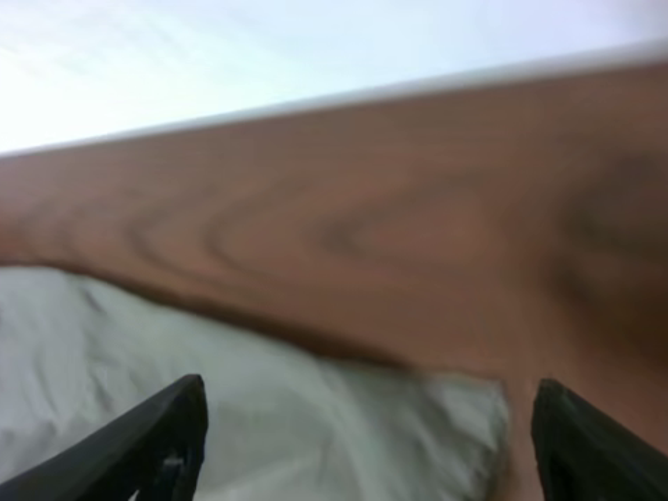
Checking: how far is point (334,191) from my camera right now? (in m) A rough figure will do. 0.29m
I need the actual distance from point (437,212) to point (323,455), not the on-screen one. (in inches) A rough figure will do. 6in
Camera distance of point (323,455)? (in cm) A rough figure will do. 23cm
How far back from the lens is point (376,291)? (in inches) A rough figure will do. 10in
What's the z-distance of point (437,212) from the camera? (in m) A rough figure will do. 0.25m
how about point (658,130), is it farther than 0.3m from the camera No
